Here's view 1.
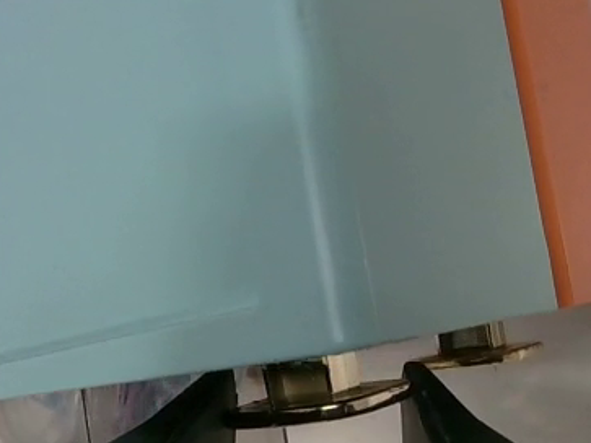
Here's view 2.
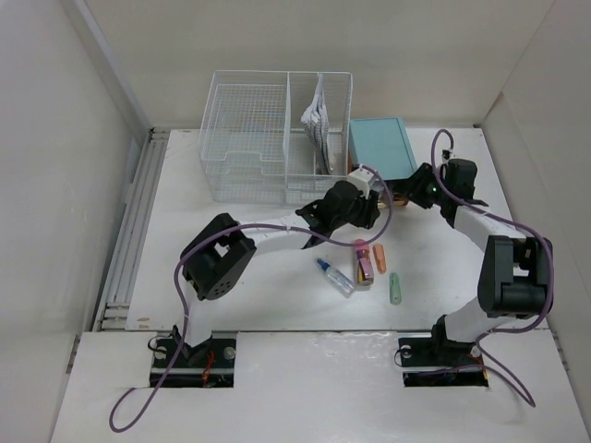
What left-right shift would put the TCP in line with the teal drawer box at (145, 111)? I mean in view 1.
left 2.8 centimeters
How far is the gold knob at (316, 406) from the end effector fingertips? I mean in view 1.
2.8 centimeters
